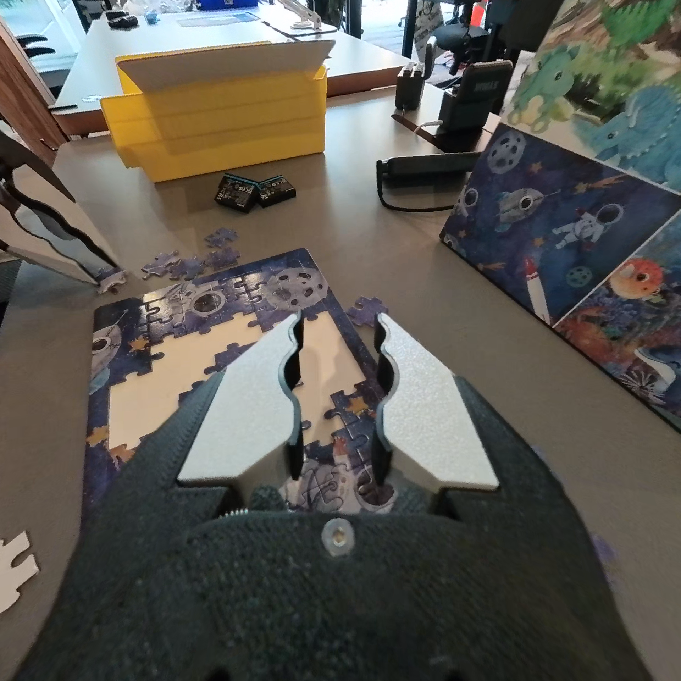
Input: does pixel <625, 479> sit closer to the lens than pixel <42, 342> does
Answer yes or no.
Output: yes
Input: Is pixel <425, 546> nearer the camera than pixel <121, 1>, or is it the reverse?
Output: pixel <425, 546>
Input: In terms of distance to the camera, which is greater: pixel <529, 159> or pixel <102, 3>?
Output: pixel <102, 3>
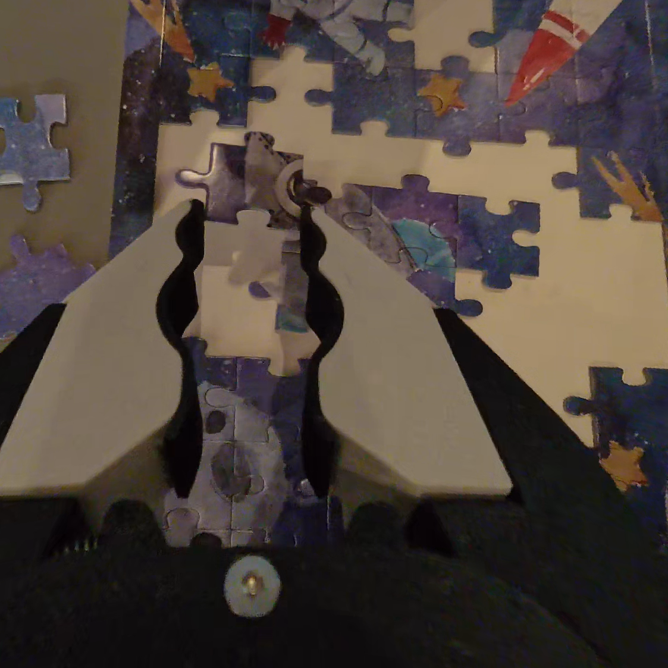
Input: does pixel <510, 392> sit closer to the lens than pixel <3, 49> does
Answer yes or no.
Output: yes
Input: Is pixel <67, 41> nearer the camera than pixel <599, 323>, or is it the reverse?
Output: pixel <67, 41>
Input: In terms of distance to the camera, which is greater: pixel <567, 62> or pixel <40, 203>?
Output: pixel <567, 62>
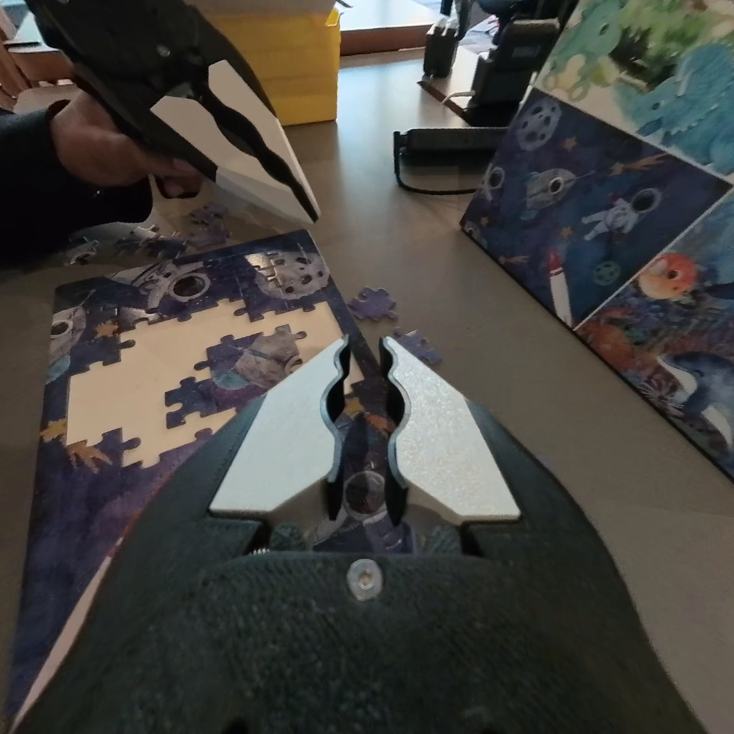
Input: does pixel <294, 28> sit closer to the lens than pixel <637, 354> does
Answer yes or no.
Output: no
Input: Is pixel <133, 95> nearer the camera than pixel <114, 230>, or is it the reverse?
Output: pixel <133, 95>
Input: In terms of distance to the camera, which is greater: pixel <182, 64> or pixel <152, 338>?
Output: pixel <152, 338>
